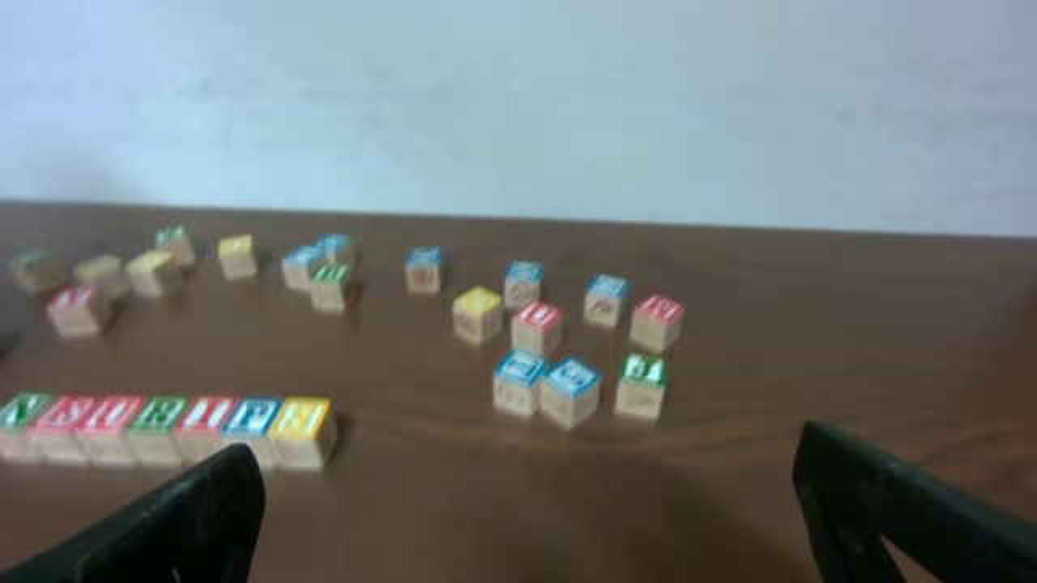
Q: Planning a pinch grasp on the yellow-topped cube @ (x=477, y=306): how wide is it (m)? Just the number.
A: 0.039
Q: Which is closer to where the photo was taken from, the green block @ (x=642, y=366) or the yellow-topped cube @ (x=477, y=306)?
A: green block
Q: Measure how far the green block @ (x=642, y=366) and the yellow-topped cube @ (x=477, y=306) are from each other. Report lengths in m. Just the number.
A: 0.140
